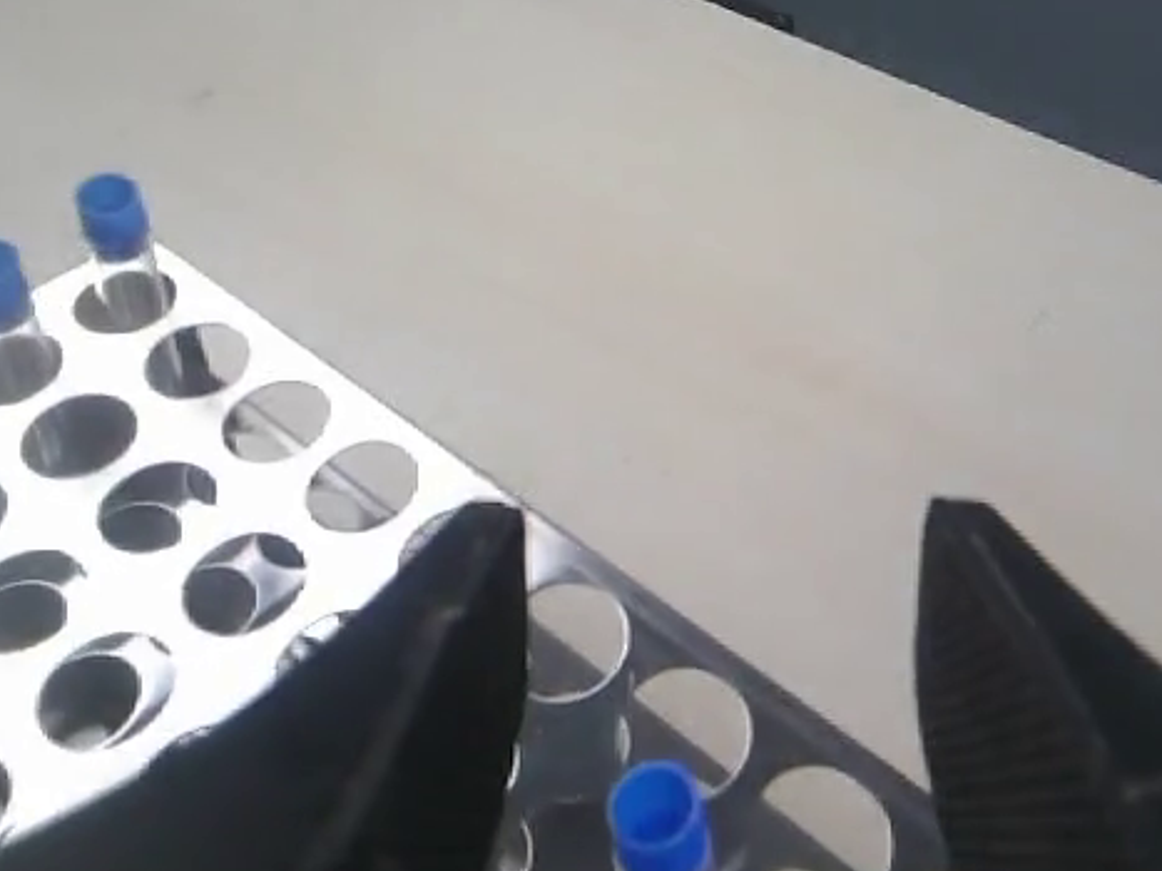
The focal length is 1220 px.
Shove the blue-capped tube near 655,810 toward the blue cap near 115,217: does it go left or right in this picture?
left
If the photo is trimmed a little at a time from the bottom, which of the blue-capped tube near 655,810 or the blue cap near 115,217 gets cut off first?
the blue-capped tube
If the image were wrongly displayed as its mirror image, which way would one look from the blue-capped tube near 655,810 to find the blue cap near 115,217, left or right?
right
